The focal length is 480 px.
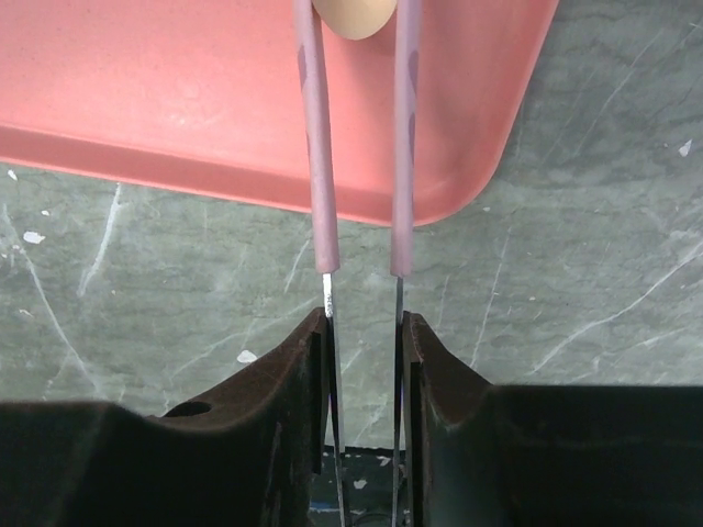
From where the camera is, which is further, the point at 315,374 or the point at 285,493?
the point at 315,374

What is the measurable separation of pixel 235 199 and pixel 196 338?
0.10 meters

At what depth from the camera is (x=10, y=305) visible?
0.763ft

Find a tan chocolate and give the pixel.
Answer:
[355, 15]

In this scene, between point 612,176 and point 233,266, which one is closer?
point 612,176

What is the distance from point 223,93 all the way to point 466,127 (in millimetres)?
87

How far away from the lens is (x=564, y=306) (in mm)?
224

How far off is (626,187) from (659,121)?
0.03 metres

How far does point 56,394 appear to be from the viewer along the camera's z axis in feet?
0.89

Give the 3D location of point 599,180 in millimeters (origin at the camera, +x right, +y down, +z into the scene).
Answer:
(100, -33, 184)

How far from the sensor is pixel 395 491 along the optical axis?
320mm

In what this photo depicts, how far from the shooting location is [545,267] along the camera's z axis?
0.21 m

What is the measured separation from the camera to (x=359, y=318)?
23.2 cm

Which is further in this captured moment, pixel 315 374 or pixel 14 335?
pixel 14 335

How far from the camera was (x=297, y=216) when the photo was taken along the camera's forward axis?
199mm

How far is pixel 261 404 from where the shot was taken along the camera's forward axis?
7.6cm

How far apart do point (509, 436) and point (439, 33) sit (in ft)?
0.49

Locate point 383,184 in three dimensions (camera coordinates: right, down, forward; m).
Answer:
(0.013, -0.031, 0.186)
